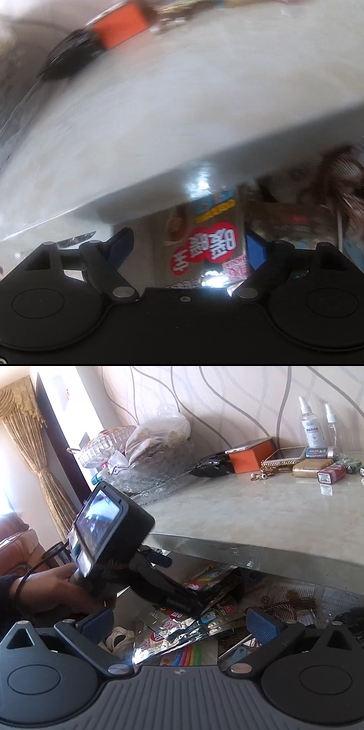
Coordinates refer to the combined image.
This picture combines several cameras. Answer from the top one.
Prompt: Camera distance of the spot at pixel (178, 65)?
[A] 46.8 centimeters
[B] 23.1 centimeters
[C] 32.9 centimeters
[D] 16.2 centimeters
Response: [D]

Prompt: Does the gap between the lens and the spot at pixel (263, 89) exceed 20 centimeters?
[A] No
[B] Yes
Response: [A]

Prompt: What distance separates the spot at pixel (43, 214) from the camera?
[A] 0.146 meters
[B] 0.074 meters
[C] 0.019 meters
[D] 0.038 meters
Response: [A]

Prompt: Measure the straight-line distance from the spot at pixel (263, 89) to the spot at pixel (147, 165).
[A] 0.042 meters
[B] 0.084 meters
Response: [B]

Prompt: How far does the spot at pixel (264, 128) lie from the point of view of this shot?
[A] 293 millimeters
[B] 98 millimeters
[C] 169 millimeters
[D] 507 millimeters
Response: [B]

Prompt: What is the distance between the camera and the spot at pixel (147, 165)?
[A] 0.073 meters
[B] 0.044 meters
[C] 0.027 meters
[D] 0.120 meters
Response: [D]

